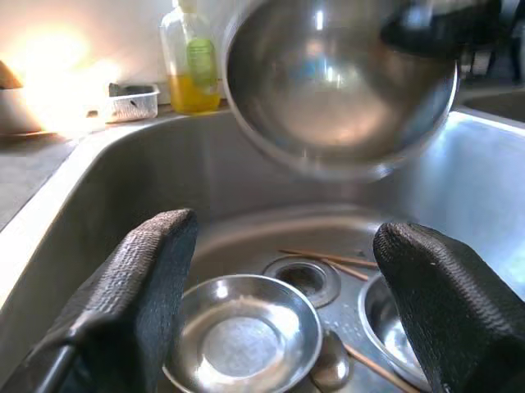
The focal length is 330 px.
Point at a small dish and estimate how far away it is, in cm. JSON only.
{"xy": [242, 336], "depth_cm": 37.0}
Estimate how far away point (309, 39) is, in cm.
23.7
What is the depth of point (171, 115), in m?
0.456
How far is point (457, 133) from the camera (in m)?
0.421
